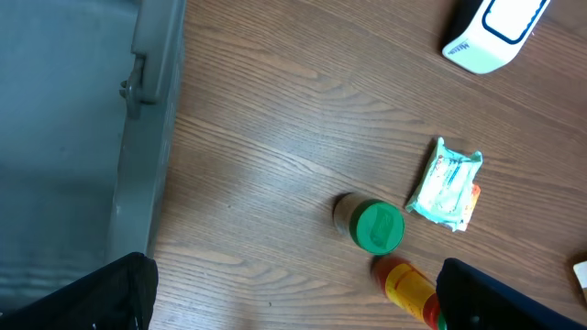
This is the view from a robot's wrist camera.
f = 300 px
From where this photo was taken, how far away is the point at (356, 70) (mm)? A rough figure will do. Tell me briefly.
The point at (356, 70) sits about 440mm away.
how far away is the point at (356, 70) from the point at (485, 15)
(Unit: mm) A rough figure will do. Tell me briefly.
Estimated: 185mm.
how far apart the point at (229, 20) and the point at (353, 314)
(Unit: mm) A rough figure will do. Tell me briefly.
About 464mm.
The point at (245, 61) is how far from the camera (mm)? A rough figure will do. Tell me briefly.
Looks like 405mm.
